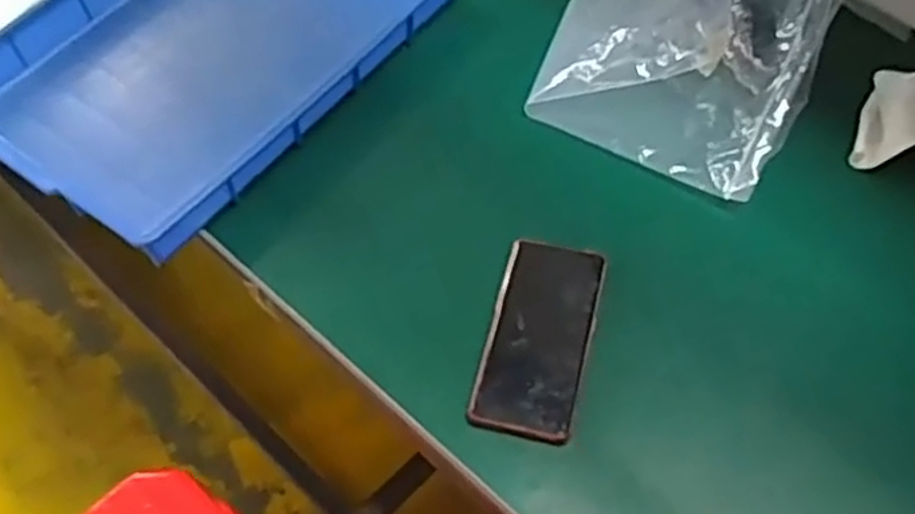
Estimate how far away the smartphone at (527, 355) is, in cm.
64.0
